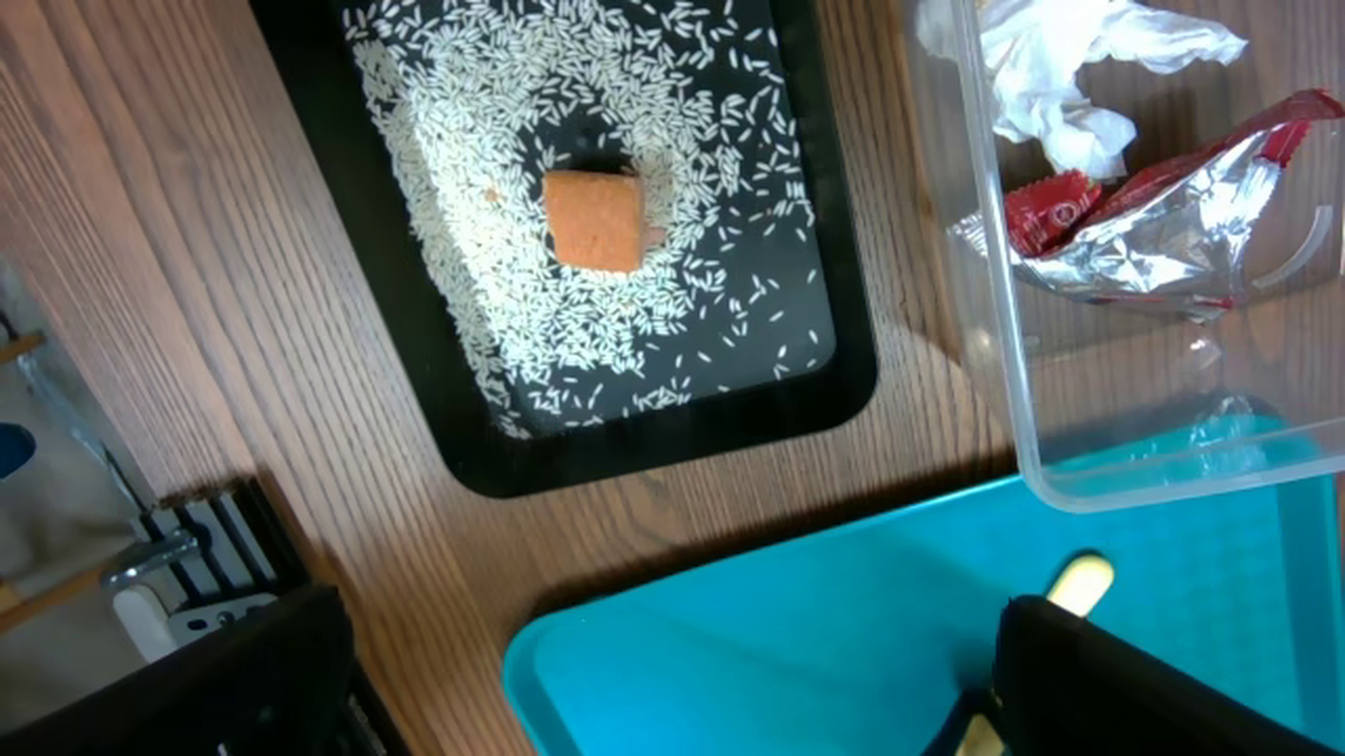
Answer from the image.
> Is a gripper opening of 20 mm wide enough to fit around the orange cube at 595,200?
no
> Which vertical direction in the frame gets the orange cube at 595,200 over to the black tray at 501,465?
down
